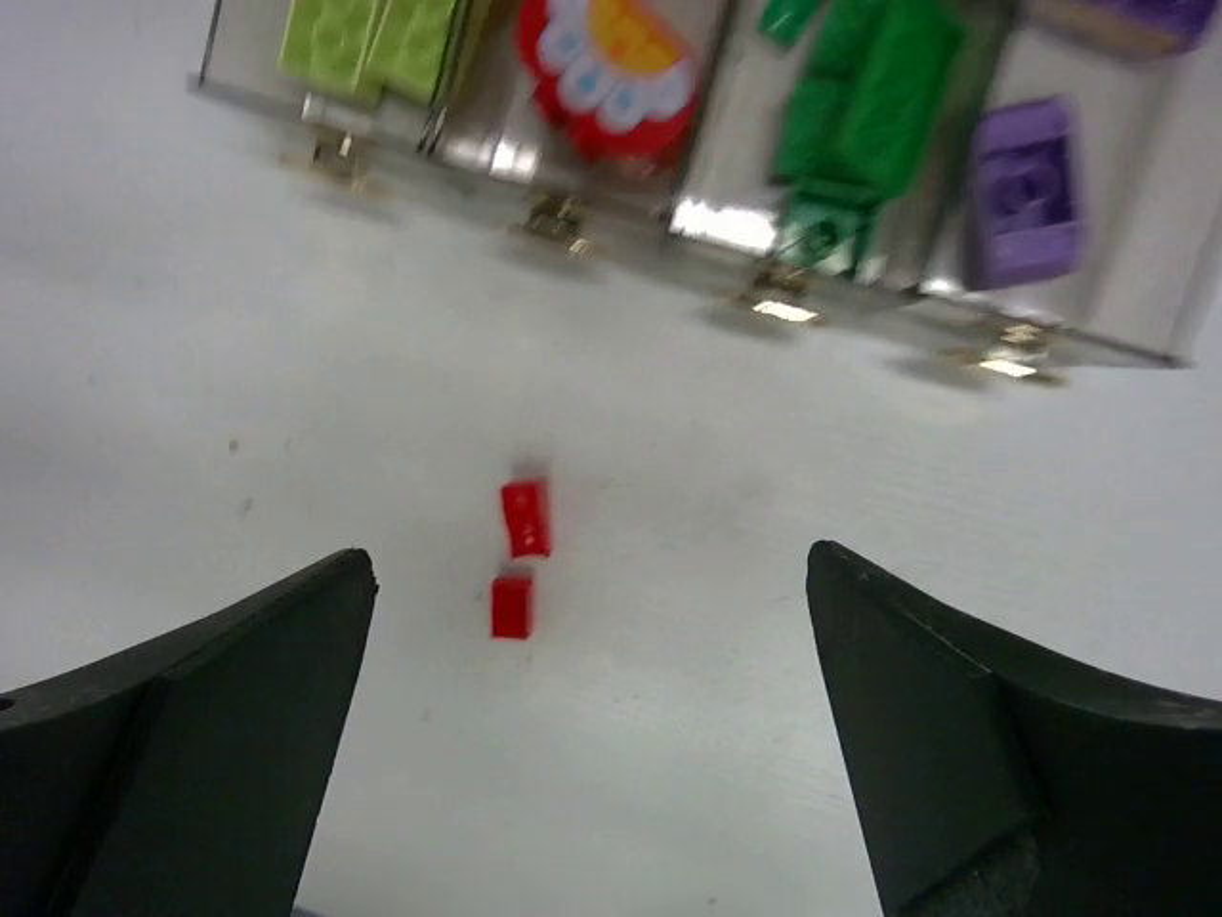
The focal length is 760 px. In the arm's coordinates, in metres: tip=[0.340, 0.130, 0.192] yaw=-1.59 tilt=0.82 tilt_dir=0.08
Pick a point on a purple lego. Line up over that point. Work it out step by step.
Purple lego: pixel (1028, 228)
Going straight down, the gripper lands at: (644, 488)
Offset right in the picture ≈ 0.136 m
Offset up in the picture ≈ 0.092 m
Picture right, in the arm's axes = (cos(yaw), sin(yaw)) = (cos(-1.59), sin(-1.59)) = (-0.019, -1.000)
Picture up, in the arm's axes = (-sin(yaw), cos(yaw)) = (1.000, -0.019)
Move = offset right * picture right + offset up * picture up = 0.136 * (-0.019, -1.000) + 0.092 * (1.000, -0.019) = (0.089, -0.138) m
Target = tip + move = (0.340, 0.130) + (0.089, -0.138) = (0.429, -0.008) m
Length of the move = sqrt(0.089^2 + (-0.138)^2) = 0.164 m
Already lined up (within 0.02 m)? 0.164 >= 0.02, so no
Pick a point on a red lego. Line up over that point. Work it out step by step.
Red lego: pixel (510, 591)
Going straight down, the gripper lands at: (644, 488)
Offset right in the picture ≈ -0.054 m
Offset up in the picture ≈ -0.042 m
Picture right, in the arm's axes = (cos(yaw), sin(yaw)) = (cos(-1.59), sin(-1.59)) = (-0.019, -1.000)
Picture up, in the arm's axes = (-sin(yaw), cos(yaw)) = (1.000, -0.019)
Move = offset right * picture right + offset up * picture up = -0.054 * (-0.019, -1.000) + (-0.042) * (1.000, -0.019) = (-0.041, 0.055) m
Target = tip + move = (0.340, 0.130) + (-0.041, 0.055) = (0.299, 0.185) m
Length of the move = sqrt((-0.041)^2 + 0.055^2) = 0.069 m
Already lined up (within 0.02 m)? 0.069 >= 0.02, so no
